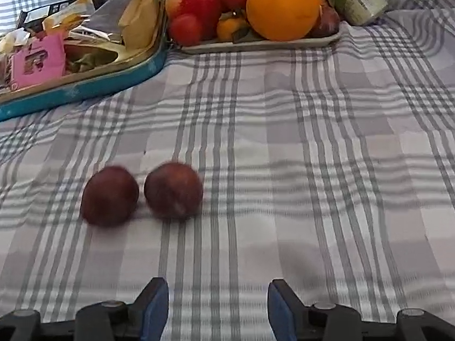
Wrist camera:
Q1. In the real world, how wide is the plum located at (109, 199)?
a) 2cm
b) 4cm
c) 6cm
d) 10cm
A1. b

